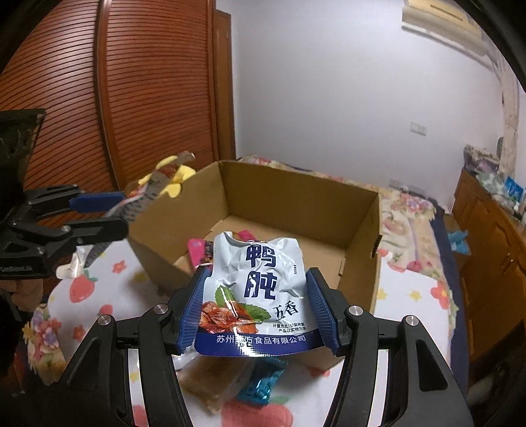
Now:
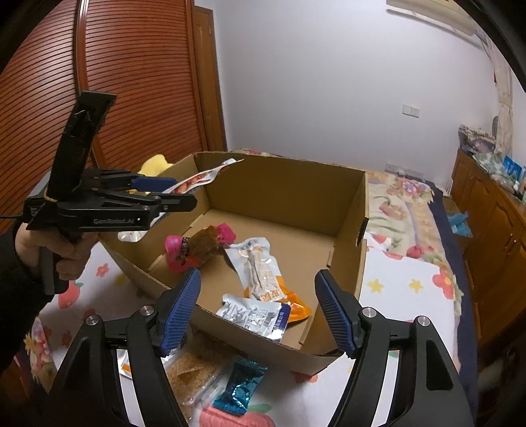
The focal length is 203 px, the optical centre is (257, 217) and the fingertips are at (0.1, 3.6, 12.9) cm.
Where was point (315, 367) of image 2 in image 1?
[328, 363]
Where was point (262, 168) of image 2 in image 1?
[284, 181]
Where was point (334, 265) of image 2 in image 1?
[345, 274]
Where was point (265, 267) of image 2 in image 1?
[282, 272]
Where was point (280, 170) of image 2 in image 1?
[301, 184]
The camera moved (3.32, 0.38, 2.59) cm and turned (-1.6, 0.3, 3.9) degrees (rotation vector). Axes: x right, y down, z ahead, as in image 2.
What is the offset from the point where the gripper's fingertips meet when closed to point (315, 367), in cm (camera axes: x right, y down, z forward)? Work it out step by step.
In image 1: (328, 363)
Lens distortion: too large to triangulate
Depth by eye ≈ 11.4 cm
Right of the camera ≈ 4.2 cm
Down from the camera ≈ 11.0 cm
Offset = (right, down, depth) - fingertips = (4.2, 11.0, 11.4) - (0.1, 3.6, 12.9) = (4.1, 7.4, -1.5) cm
Would the fingertips close on that exact spot? no
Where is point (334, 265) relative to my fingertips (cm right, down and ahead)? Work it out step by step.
In image 1: (345, 274)
Lens distortion: too large to triangulate
Depth by eye ≈ 24.5 cm
Right of the camera ≈ 9.9 cm
Down from the camera ≈ 6.3 cm
Offset = (right, down, depth) - fingertips = (9.9, 6.3, 24.5) - (0.1, 3.6, 12.9) = (9.8, 2.7, 11.6) cm
Would the fingertips close on that exact spot? no
